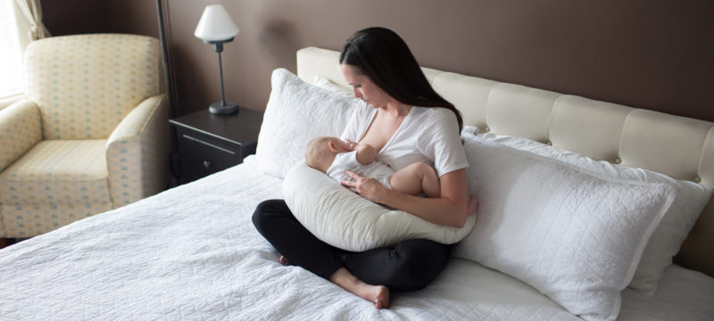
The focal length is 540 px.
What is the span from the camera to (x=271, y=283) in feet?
4.54

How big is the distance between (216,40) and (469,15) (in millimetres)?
1236

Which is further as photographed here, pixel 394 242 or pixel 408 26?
pixel 408 26

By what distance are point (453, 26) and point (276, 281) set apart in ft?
3.97

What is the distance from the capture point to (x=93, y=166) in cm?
244

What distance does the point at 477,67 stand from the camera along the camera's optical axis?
2027 mm

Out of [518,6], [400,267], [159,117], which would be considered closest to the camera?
[400,267]

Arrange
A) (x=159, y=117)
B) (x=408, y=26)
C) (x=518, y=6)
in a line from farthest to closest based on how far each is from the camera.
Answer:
(x=159, y=117), (x=408, y=26), (x=518, y=6)

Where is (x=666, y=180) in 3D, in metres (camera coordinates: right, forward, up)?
(0.84, 1.45, -0.05)

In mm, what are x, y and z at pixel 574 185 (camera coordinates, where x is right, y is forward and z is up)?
(562, 1388, -64)

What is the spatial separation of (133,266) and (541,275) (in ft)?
3.56

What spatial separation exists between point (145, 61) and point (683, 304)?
2.66 metres

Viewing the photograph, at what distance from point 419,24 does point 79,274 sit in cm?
149

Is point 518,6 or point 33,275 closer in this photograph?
point 33,275

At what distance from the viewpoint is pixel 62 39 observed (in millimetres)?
2924

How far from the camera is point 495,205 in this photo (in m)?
1.50

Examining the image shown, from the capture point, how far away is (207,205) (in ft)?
5.96

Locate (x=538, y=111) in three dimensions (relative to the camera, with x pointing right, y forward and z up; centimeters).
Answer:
(60, 177, 16)

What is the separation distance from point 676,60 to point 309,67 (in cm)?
146

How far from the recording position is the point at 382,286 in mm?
1364

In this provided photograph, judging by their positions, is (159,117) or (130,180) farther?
(159,117)

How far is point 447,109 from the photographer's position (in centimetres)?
157

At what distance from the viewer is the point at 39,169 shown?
2.38 metres
